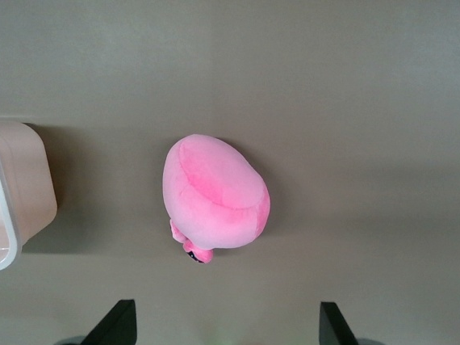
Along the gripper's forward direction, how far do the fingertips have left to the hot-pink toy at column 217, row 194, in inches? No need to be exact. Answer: The hot-pink toy at column 217, row 194: 10 inches.
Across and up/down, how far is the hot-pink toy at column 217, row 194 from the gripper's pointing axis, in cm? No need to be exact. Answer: It's 3 centimeters to the left and 3 centimeters up.
